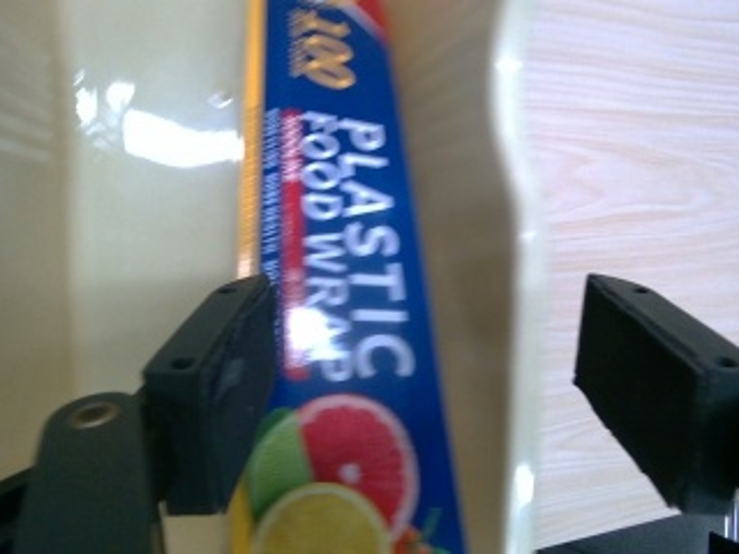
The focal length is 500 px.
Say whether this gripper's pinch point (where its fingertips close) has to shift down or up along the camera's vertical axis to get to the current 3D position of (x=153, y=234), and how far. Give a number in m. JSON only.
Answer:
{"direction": "up", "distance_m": 0.028}

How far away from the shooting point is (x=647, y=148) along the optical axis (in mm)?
325

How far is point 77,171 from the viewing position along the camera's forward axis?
0.752ft

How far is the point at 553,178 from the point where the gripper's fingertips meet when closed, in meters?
0.229

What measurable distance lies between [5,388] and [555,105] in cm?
32.9

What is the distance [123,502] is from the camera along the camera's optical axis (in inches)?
2.02

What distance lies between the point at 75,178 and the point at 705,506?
0.254 metres

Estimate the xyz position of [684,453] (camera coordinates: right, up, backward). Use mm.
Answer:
(46, -26, -72)

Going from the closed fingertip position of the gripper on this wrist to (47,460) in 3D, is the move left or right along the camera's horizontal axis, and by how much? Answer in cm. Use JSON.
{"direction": "left", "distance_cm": 4.8}

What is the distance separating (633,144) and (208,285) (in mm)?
276

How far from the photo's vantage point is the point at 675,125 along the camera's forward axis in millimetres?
329

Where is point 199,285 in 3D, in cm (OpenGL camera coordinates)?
(-8.5, -0.4, -25.3)

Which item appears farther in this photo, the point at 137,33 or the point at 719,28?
the point at 719,28

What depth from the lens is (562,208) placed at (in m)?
0.311

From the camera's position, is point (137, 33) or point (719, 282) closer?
point (137, 33)

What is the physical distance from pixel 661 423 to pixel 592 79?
0.945 ft

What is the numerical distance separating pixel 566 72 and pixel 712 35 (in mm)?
119

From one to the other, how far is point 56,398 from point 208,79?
0.169 metres

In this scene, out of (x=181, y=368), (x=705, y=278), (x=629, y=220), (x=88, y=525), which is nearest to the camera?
(x=88, y=525)

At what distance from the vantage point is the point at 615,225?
0.325 metres

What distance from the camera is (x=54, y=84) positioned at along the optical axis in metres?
0.219

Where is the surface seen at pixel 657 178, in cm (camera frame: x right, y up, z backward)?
(19.2, 6.6, -33.0)

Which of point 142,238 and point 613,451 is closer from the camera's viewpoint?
point 142,238

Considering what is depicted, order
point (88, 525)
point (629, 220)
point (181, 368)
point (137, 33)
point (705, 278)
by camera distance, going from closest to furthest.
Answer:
point (88, 525) → point (181, 368) → point (137, 33) → point (629, 220) → point (705, 278)

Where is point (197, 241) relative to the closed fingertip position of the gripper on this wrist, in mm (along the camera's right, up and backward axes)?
(-97, 25, -137)

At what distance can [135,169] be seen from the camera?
23.8cm

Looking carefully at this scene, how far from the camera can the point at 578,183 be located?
0.312 m
